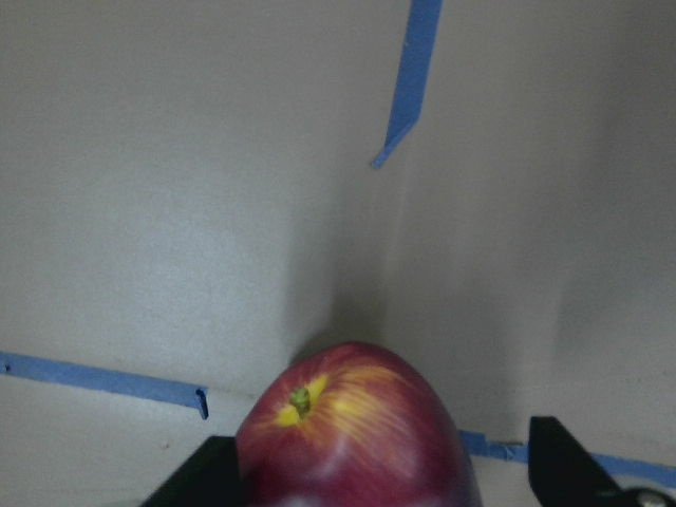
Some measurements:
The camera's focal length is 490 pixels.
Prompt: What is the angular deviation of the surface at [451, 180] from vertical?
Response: 90 degrees

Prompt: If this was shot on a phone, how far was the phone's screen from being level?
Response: 13 degrees

